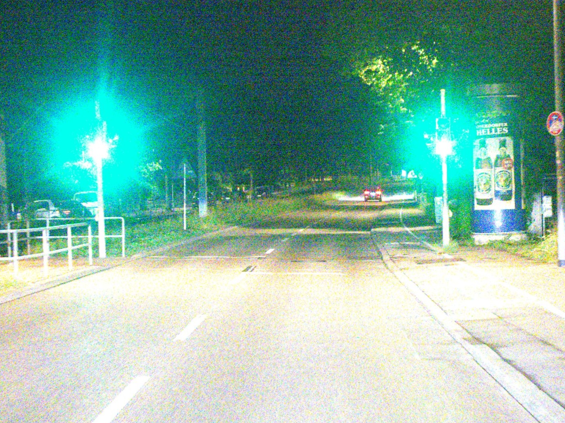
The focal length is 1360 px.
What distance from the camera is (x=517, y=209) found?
35.0 metres

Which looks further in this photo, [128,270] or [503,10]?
[503,10]

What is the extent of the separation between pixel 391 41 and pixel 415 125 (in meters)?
8.14

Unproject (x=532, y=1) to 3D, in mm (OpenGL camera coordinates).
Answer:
(9216, 7724, -50217)

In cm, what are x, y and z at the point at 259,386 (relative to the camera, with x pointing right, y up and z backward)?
(-19, -142, -1116)

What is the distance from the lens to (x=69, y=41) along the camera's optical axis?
63817 mm

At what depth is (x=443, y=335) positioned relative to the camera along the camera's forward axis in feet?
49.5

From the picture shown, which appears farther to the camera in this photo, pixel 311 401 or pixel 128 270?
pixel 128 270

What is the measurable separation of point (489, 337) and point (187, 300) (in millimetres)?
6715

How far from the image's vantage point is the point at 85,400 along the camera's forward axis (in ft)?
33.6

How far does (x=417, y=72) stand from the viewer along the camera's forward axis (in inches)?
2030

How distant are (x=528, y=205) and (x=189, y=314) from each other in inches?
752

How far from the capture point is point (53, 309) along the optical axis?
18.3 meters

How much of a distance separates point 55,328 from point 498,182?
21330 millimetres

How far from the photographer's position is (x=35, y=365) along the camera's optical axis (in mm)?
12406

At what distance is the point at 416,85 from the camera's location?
2171 inches

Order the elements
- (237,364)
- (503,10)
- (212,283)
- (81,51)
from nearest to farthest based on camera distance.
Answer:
(237,364)
(212,283)
(503,10)
(81,51)

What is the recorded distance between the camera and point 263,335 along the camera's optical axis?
1512cm

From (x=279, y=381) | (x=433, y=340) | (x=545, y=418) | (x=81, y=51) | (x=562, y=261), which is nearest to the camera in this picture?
(x=545, y=418)

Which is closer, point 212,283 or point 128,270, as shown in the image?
point 212,283

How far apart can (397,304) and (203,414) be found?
9.87 metres

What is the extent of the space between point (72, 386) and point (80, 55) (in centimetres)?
5468

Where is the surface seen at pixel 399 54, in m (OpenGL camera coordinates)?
(4.45, 5.96, -51.82)
